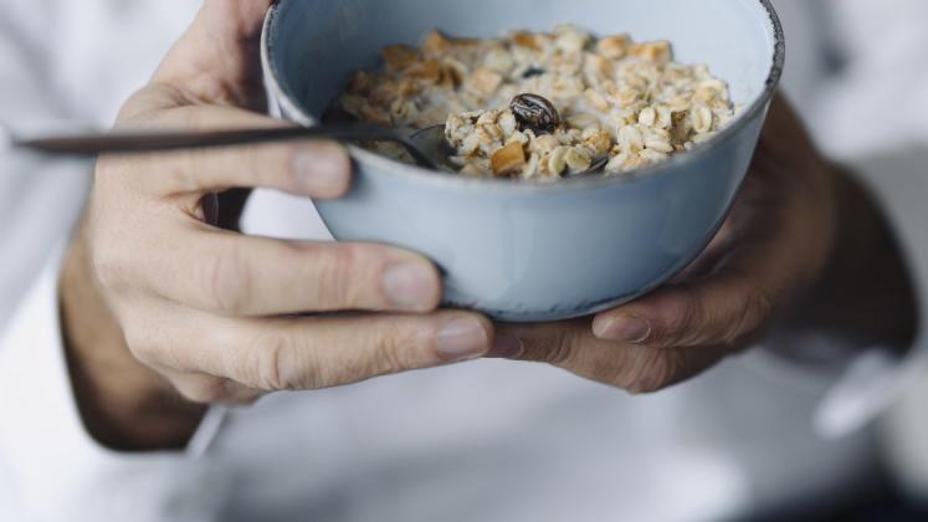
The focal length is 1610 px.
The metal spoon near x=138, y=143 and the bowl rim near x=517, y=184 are 3.6 in apart.
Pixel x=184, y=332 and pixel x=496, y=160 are 4.1 in apart.
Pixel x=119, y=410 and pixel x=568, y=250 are 8.9 in apart.
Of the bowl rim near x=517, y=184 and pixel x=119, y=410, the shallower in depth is the bowl rim near x=517, y=184.
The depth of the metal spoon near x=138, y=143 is 15.3 in.
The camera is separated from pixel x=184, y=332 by 18.0 in.
